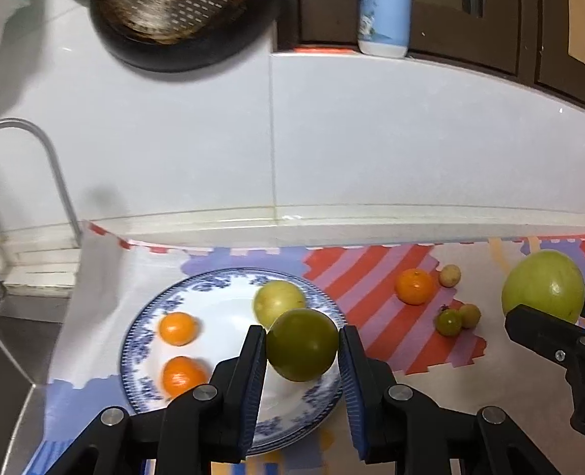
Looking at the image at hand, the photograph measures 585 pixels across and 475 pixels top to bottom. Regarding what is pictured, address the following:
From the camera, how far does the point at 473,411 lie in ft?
0.676

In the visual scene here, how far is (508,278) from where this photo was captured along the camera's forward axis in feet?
0.458

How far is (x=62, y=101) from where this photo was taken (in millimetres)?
293

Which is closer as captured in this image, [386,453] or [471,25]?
[386,453]

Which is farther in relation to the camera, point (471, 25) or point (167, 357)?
point (471, 25)

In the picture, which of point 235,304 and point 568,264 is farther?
point 235,304

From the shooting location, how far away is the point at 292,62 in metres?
0.299

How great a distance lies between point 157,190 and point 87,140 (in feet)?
0.399

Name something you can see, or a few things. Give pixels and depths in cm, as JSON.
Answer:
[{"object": "orange", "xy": [415, 286], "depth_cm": 31.1}, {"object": "blue-patterned plate", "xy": [137, 342], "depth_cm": 26.8}, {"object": "small yellowish fruit", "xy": [450, 275], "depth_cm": 33.6}, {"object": "small green fruit", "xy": [448, 322], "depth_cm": 27.5}, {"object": "small dark-green fruit", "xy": [302, 344], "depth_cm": 11.0}]

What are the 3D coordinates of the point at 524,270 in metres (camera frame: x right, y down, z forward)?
(0.120, 0.015, 0.129)

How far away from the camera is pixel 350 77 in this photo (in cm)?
30.8

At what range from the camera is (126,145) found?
1.105ft

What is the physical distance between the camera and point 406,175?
37.5 cm

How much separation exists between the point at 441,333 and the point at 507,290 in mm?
163

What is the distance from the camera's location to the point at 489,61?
343mm

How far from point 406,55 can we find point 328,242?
0.276 meters

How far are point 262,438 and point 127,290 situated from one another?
0.255 metres

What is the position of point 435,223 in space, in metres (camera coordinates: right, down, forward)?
(0.193, -0.021, 0.394)
